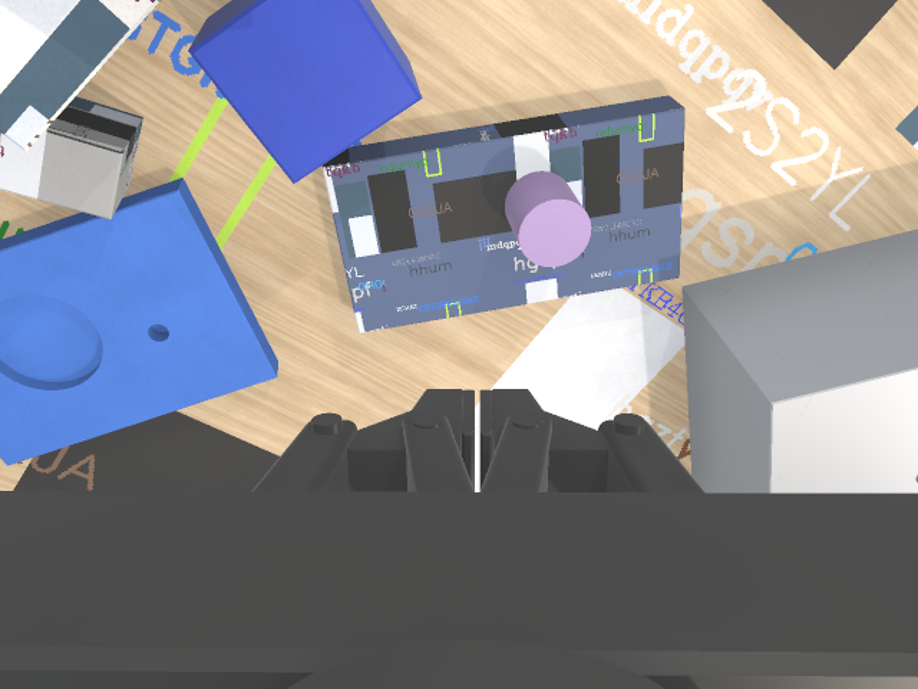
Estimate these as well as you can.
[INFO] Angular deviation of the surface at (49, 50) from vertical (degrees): 90 deg
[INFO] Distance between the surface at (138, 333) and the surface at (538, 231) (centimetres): 14.9 cm
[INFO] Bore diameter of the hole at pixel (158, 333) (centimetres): 0.7 cm
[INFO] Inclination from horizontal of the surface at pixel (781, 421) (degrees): 0 deg
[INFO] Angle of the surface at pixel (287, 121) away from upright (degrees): 90 deg
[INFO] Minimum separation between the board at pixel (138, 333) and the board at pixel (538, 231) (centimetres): 3.7 cm
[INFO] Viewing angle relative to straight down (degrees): 33 deg
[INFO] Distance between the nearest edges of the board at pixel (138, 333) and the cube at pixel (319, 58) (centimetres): 4.1 cm
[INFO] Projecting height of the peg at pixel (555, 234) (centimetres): 2.5 cm
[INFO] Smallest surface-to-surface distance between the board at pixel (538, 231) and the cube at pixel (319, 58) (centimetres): 0.9 cm
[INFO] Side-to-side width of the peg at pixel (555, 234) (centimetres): 2.4 cm
